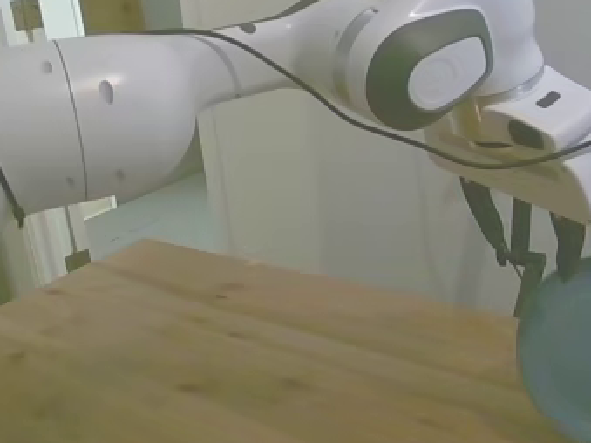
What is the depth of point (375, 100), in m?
0.504
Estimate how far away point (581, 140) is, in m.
0.542
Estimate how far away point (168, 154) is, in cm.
43.3
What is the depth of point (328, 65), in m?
0.547
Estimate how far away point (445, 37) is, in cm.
48.9
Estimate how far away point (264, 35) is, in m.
0.572
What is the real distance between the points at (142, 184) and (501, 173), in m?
0.353
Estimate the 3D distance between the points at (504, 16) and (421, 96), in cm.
9.7
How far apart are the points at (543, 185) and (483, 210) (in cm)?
11.8
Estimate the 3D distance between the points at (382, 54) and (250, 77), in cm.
12.3
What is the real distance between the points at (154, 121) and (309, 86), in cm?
21.3
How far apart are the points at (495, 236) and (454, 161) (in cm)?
10.1
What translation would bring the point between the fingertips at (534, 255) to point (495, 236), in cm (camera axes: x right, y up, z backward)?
-2.9, 1.6, -2.6
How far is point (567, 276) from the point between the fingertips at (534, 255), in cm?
5.0
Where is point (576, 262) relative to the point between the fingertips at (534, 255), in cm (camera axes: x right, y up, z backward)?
1.8, 0.0, 4.9
